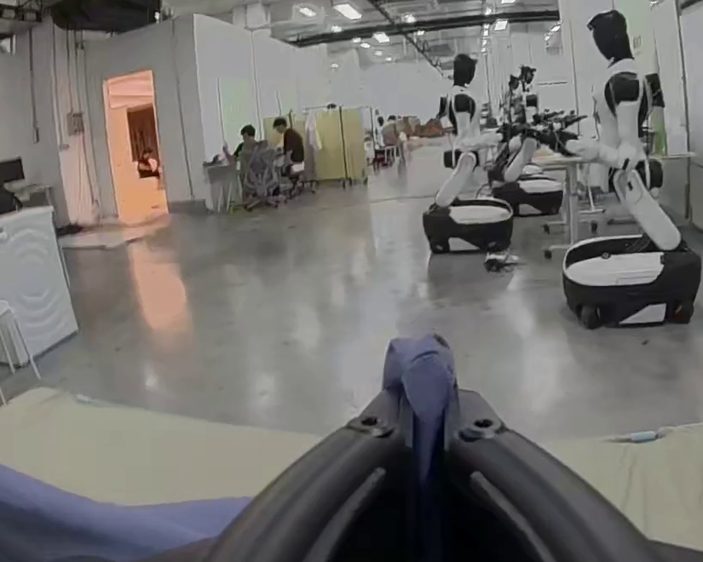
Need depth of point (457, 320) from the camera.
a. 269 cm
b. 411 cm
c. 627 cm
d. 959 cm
a.

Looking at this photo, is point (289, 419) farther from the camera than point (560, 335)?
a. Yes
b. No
b.

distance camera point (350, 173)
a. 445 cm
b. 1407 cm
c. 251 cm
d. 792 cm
d.

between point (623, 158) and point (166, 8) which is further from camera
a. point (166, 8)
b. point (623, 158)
a.

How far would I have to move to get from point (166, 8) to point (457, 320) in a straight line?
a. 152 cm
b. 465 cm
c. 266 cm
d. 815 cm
d.

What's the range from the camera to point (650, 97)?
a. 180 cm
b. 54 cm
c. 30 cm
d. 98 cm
a.

